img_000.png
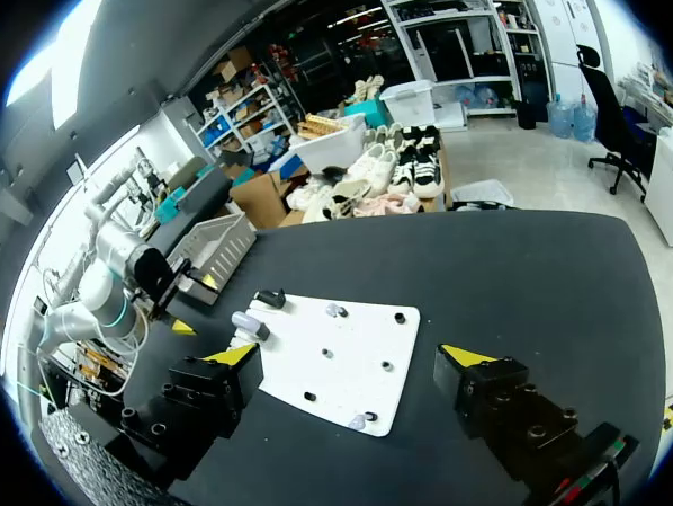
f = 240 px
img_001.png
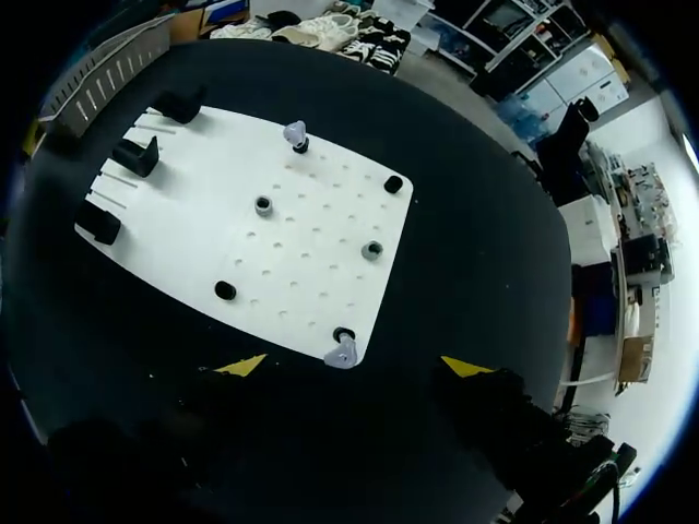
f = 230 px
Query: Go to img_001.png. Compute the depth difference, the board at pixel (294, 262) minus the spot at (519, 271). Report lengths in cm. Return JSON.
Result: {"answer_cm": -8.1}
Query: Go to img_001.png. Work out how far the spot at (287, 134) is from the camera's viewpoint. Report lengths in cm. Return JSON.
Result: {"answer_cm": 12.7}
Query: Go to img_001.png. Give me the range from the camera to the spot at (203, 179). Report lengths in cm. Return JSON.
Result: {"answer_cm": 13.5}
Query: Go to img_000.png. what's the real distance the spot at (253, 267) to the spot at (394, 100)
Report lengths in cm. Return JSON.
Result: {"answer_cm": 116.7}
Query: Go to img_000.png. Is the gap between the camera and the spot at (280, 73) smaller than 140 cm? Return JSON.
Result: {"answer": false}
